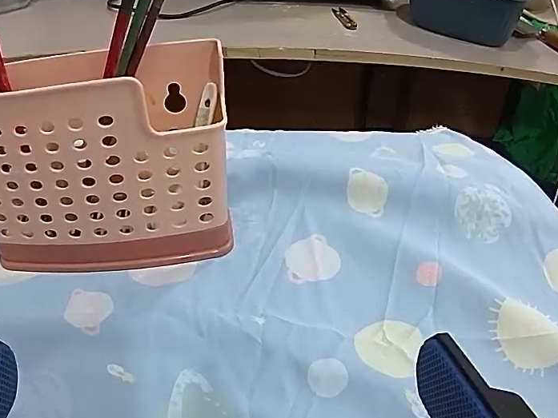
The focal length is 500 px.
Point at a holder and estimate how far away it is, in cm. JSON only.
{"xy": [92, 172], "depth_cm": 31.7}
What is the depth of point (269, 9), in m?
0.744
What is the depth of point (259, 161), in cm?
42.3
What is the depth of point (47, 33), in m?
0.692
